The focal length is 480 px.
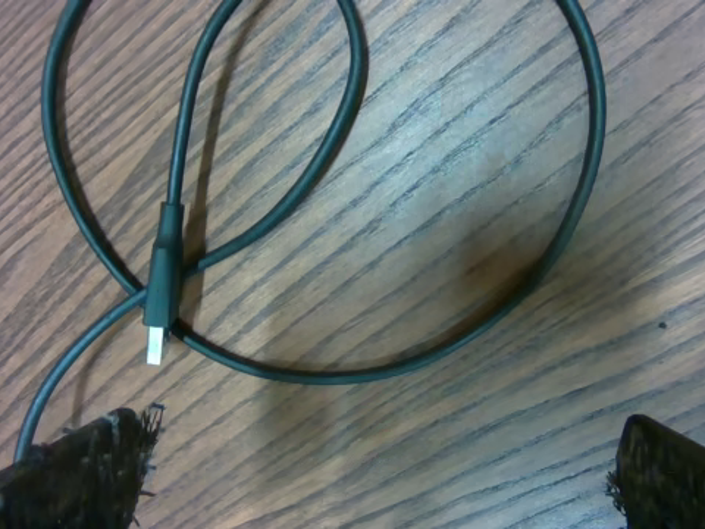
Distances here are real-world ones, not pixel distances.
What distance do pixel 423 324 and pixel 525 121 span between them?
0.07 meters

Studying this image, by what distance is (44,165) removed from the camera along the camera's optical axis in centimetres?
17.3

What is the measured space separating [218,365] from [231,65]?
0.10 meters

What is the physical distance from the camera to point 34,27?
16.9 centimetres

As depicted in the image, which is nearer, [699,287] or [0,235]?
[699,287]

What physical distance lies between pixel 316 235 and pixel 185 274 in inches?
1.82

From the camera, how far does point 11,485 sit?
67 mm

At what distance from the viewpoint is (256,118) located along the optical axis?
15.1cm

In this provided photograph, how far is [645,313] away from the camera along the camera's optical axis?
0.413ft

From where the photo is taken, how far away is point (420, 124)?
0.14 meters

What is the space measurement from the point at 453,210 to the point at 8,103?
159mm

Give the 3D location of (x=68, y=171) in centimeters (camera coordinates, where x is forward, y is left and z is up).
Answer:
(17.0, 9.7, 3.2)

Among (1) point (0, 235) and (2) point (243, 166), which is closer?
(2) point (243, 166)

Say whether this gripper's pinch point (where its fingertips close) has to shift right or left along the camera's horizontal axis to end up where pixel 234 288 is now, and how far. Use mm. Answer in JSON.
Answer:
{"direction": "left", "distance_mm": 45}

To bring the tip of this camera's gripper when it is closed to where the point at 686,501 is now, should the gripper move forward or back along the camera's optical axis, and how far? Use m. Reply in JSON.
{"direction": "back", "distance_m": 0.025}

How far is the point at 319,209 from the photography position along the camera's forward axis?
148 mm

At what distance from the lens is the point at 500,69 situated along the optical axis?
13.0cm

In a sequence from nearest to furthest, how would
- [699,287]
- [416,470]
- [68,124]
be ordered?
[699,287] → [416,470] → [68,124]

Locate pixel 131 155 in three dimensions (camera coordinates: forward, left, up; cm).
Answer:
(16.3, 7.3, 3.6)

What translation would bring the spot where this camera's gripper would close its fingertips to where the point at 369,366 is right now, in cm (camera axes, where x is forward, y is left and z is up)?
(5.4, 0.2, 0.3)

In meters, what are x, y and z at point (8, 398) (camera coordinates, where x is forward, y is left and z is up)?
(0.186, 0.127, -0.050)

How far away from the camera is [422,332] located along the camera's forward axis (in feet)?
0.47

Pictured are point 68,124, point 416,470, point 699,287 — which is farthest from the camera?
point 68,124

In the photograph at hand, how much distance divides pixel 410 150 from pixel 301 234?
4.2 cm

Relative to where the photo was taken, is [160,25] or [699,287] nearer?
[699,287]

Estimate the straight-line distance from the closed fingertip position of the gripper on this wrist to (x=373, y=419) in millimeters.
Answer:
57

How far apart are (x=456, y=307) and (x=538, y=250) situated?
0.094 feet
